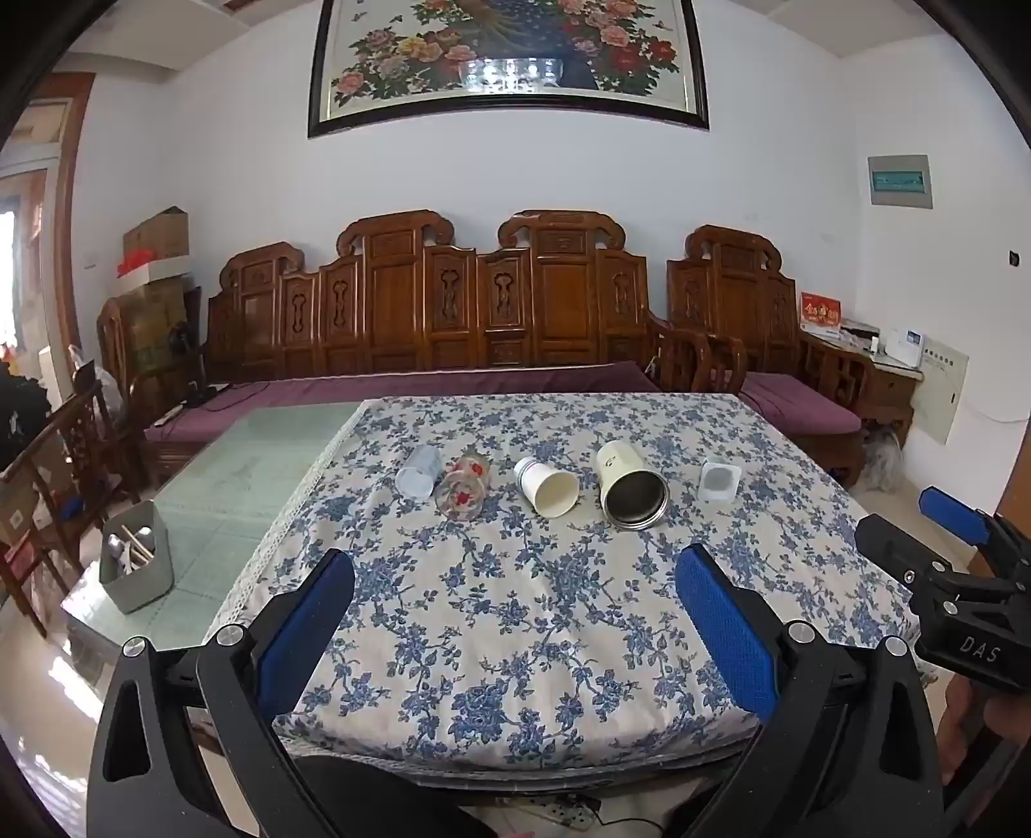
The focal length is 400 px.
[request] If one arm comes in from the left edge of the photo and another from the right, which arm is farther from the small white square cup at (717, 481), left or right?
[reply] left
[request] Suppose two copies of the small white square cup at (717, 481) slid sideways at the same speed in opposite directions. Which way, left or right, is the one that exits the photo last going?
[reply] left
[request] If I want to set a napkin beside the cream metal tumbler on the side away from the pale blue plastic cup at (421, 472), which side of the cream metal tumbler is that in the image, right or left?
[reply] right
